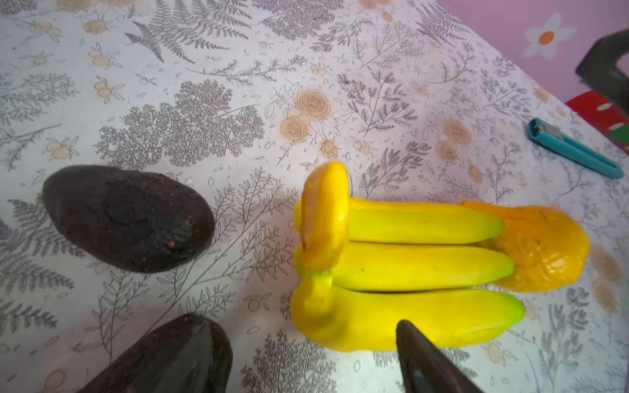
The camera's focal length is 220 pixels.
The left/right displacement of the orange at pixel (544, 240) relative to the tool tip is 16.8 cm to the right.
